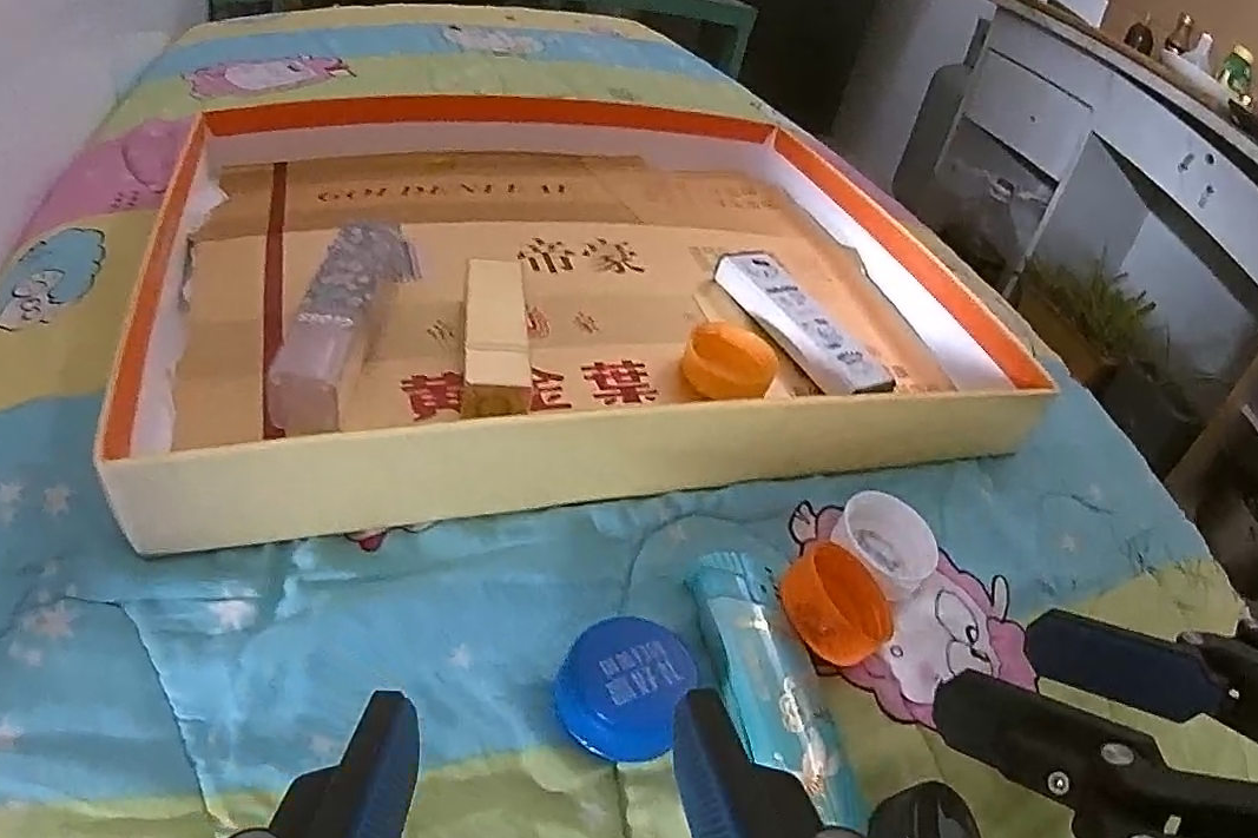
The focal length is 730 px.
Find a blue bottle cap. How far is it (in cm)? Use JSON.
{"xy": [620, 679], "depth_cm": 14.1}
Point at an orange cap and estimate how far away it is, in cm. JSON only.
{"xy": [837, 605], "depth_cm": 16.5}
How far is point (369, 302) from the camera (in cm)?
19.7
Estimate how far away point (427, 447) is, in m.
0.151
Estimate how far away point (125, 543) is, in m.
0.155
